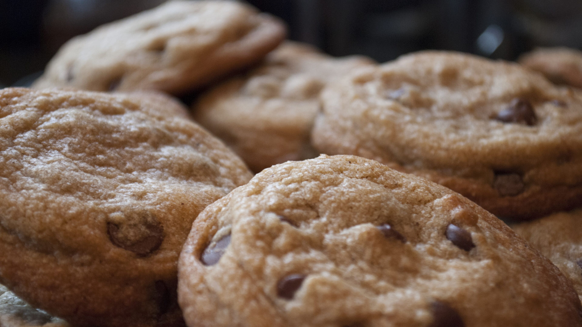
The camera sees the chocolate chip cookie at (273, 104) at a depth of eight inches.
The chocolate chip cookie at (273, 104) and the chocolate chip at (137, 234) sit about three inches from each other.
